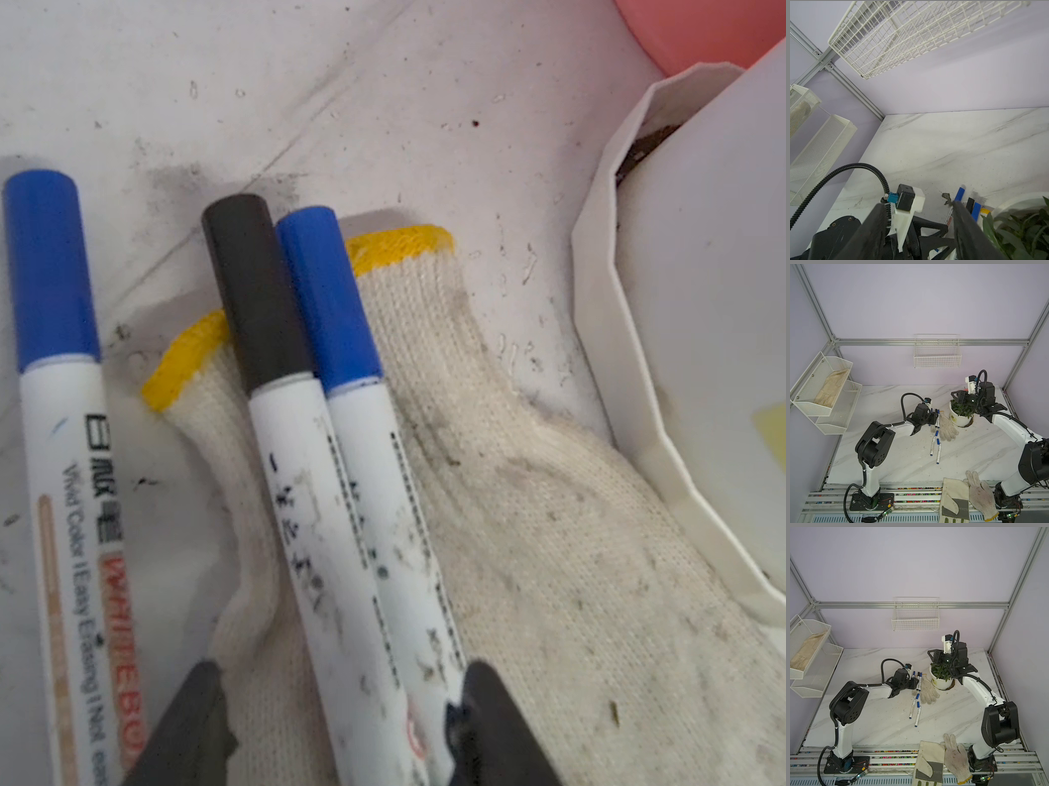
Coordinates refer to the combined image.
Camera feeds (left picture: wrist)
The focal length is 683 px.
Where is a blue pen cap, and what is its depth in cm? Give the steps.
Position in the image: (48, 270)
Edge pixels: (40, 169), (58, 357)
Size in the image = √((58 − 40)² + (357 − 169)²) = 189 px
Physical size ≈ 3.4 cm
Distance from the camera = focal length × physical size / size in the image = 683 × 3.4 / 189 = 12.3 cm
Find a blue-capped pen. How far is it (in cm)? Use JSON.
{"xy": [403, 545], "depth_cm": 12.0}
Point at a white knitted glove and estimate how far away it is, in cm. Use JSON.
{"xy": [607, 610], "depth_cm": 14.6}
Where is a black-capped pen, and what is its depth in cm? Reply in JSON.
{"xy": [311, 556], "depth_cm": 11.4}
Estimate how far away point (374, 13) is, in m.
0.190
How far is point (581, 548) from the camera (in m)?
0.146
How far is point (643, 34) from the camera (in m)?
0.230
